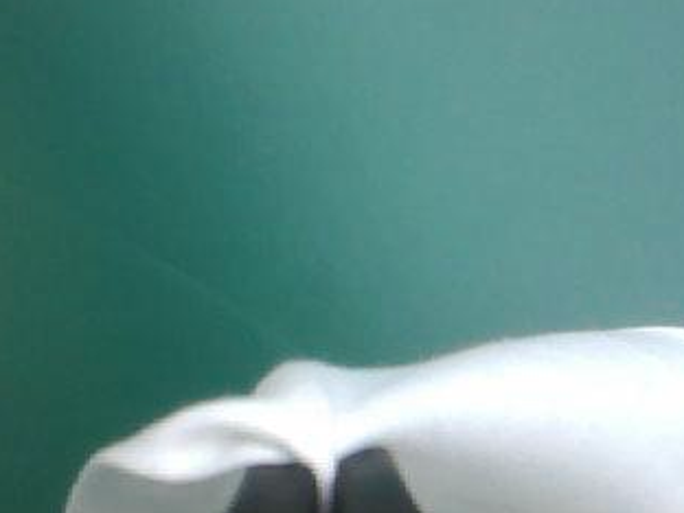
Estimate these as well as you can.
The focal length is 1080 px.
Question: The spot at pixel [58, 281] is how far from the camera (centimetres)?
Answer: Roughly 30.3 centimetres from the viewpoint.

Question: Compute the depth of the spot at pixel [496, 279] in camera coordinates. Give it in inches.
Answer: It's roughly 11.3 inches from the lens.

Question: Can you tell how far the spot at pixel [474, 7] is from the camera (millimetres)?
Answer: It's roughly 302 millimetres from the lens.

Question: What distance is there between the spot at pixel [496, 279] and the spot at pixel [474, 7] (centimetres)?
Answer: My estimate is 7.7 centimetres.

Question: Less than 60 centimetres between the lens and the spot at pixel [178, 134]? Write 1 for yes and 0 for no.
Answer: 1

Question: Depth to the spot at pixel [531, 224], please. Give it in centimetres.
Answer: Close to 28.8 centimetres.

